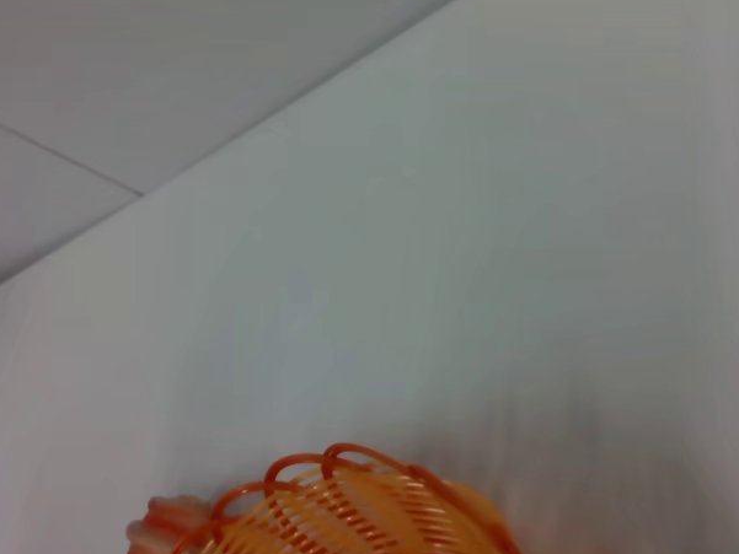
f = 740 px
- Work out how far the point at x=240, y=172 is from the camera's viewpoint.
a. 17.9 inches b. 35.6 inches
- a. 17.9 inches
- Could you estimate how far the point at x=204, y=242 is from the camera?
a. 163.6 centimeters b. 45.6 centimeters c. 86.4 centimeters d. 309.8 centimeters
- b. 45.6 centimeters
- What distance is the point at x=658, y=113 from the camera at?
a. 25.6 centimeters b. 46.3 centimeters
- a. 25.6 centimeters
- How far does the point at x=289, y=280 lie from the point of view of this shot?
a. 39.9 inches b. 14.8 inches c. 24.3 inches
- b. 14.8 inches
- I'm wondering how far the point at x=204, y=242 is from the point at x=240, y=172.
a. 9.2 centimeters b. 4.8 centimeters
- b. 4.8 centimeters
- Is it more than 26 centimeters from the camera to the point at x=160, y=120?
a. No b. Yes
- b. Yes
